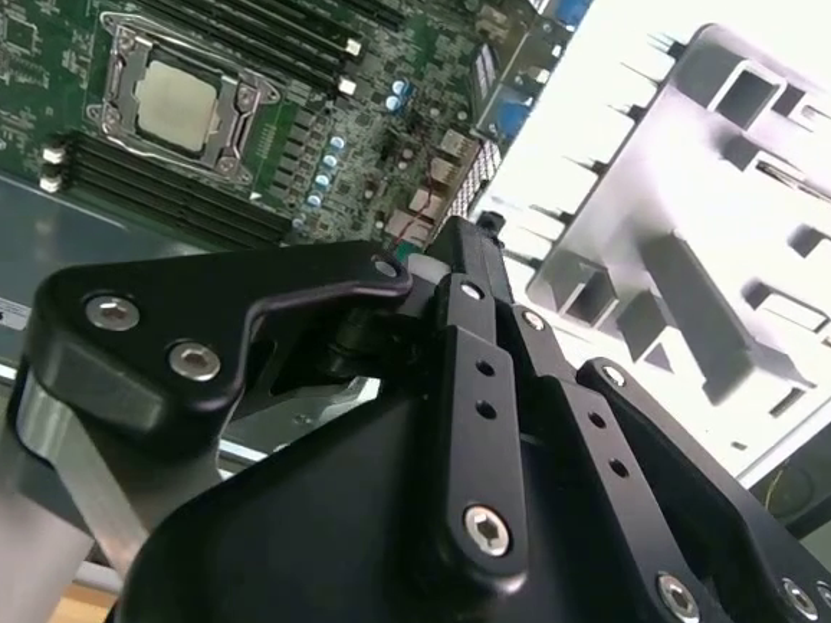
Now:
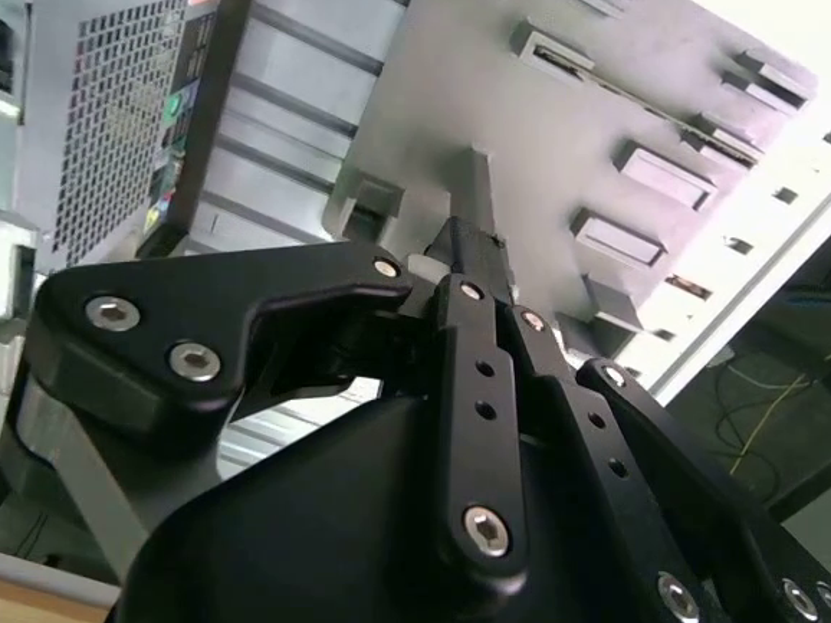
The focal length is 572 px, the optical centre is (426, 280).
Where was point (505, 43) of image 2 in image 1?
[720, 153]
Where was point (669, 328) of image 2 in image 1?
[816, 382]
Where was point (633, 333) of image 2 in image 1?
[803, 392]
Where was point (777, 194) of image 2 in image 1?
out of view
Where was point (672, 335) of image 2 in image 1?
[815, 386]
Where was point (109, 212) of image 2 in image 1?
hidden
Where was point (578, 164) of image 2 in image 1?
[764, 249]
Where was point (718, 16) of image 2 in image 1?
out of view
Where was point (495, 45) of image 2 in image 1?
[711, 153]
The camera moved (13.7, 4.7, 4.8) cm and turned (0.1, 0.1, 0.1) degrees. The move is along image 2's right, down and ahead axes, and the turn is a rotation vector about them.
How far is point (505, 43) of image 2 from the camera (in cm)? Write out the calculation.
In image 1: (720, 153)
Lens distortion: small
With the camera's turn undone = (720, 153) rotated by (-0.1, -0.1, -0.1) degrees = (718, 154)
Disparity in x = 718 - 505 = 213 px
Pixels from centre = 718 - 426 = 292 px
Depth = (focal length · move right - pixels from centre · move ahead) / disparity = (572 · 13.7 - 292 · 4.8) / 213 = (7836.4 - 1401.6) / 213 = 6434.8 / 213 = 30.2 cm
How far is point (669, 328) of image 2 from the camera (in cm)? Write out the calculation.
In image 1: (816, 382)
Lens distortion: small
With the camera's turn undone = (816, 382) rotated by (-0.1, -0.1, -0.1) degrees = (815, 382)
Disparity in x = 815 - 669 = 146 px
Pixels from centre = 815 - 426 = 389 px
Depth = (focal length · move right - pixels from centre · move ahead) / disparity = (572 · 13.7 - 389 · 4.8) / 146 = (7836.4 - 1867.2) / 146 = 5969.2 / 146 = 40.9 cm
